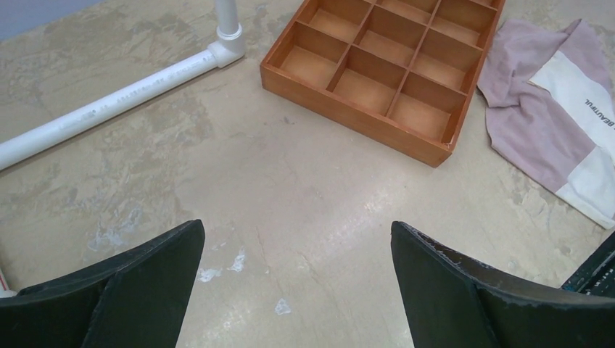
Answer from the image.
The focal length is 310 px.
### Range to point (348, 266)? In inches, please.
Roughly 14.3 in

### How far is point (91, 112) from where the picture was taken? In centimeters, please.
Roughly 38.1 cm

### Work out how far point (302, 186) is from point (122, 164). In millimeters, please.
Roughly 226 mm

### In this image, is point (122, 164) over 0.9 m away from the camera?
No

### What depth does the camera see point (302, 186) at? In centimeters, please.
Roughly 39.4 cm

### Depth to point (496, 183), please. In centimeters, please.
Roughly 41.4 cm

